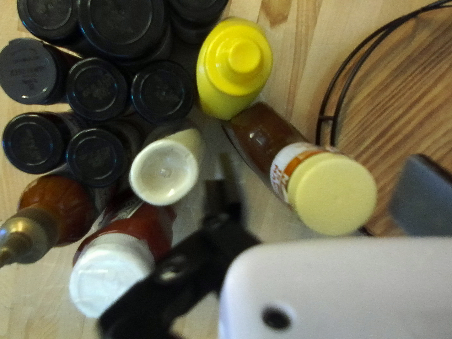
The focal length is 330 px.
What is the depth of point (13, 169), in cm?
34.6
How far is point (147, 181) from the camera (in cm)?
20.8
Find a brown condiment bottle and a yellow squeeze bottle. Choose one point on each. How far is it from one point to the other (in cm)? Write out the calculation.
Brown condiment bottle: at (50, 224), depth ≈ 20.7 cm
Yellow squeeze bottle: at (236, 56), depth ≈ 17.7 cm
Gap in the image plane ≈ 14.8 cm
Depth gap = 20.7 − 17.7 = 3.0 cm
Straight-line distance = √(gap in the image plane² + depth gap²) = √(14.8² + 3.0²) = 15.1 cm
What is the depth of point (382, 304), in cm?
7.0
